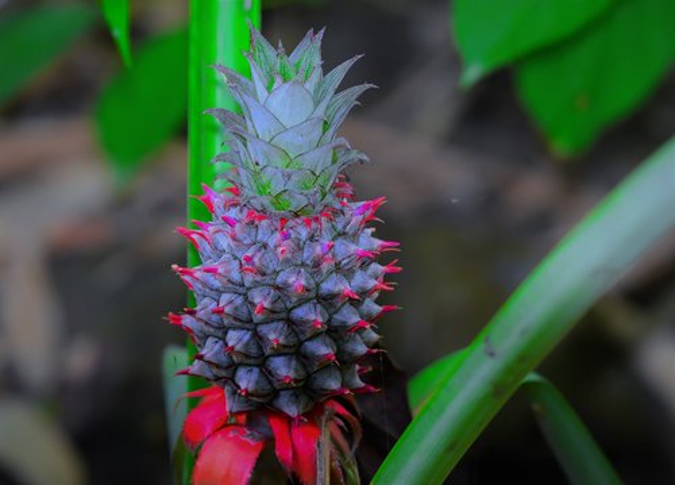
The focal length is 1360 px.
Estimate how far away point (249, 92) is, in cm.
55.2
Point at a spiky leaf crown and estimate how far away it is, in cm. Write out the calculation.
Pixel: (288, 127)
Opposite edges: (288, 212), (309, 31)
Size in pixels = √((309 - 288)² + (212 - 31)²) = 182 px
Real size ≈ 7.4 cm
Distance = focal length · real size / size in pixels = 1360 · 7.4 / 182 = 55.3 cm
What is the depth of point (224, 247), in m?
0.549
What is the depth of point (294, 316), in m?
0.543
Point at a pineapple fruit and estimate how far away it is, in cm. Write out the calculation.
Pixel: (285, 242)
Opposite edges: (280, 412), (309, 34)
Size in pixels = √((309 - 280)² + (412 - 34)²) = 379 px
Real size ≈ 15.3 cm
Distance = focal length · real size / size in pixels = 1360 · 15.3 / 379 = 54.9 cm
